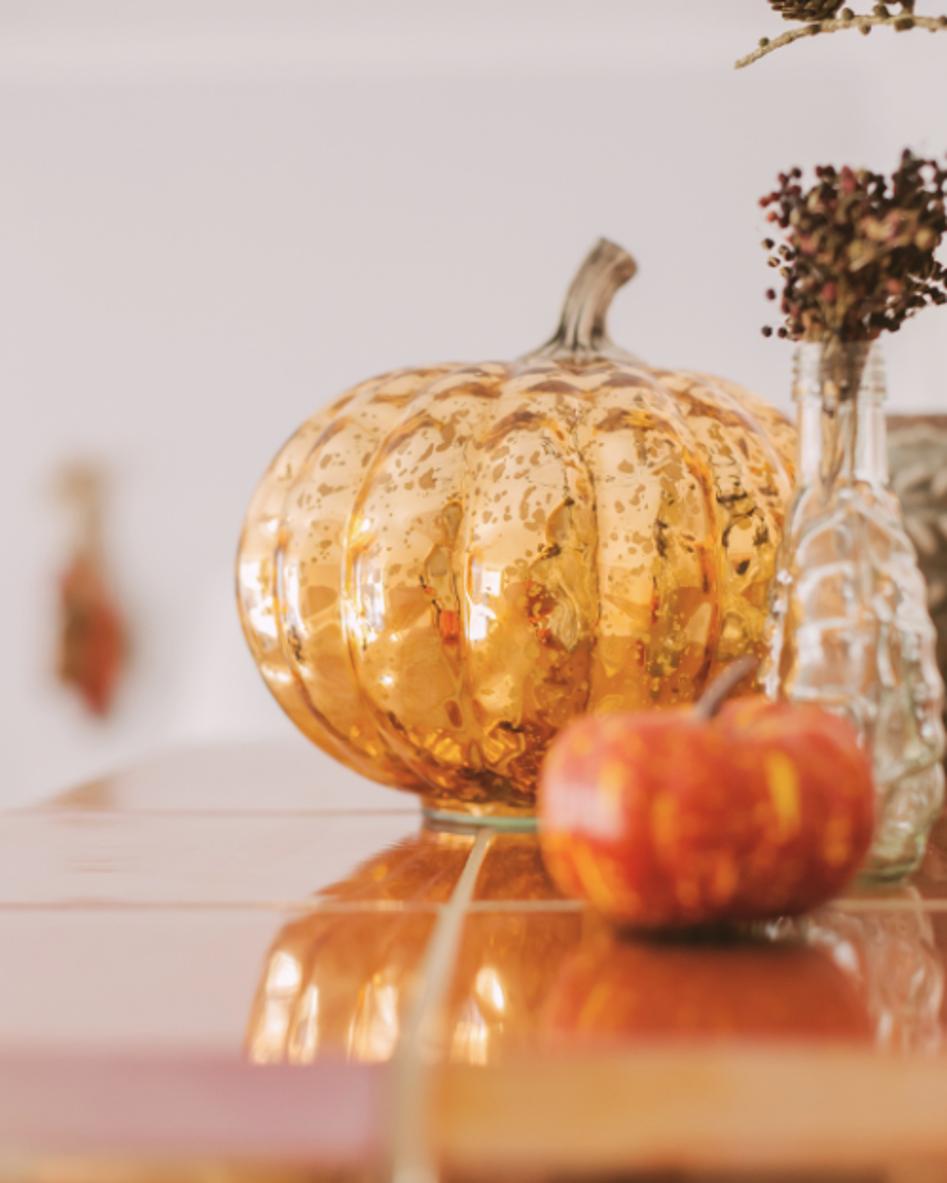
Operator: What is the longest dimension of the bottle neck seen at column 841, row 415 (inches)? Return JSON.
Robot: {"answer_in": 1.5}
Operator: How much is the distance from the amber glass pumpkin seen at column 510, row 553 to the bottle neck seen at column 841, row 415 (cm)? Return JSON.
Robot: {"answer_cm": 10.9}
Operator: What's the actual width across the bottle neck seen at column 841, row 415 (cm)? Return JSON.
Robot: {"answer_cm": 2.3}
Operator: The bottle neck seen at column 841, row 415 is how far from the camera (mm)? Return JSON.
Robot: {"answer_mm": 481}
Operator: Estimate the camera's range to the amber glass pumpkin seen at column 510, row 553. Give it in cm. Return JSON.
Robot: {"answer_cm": 53.1}
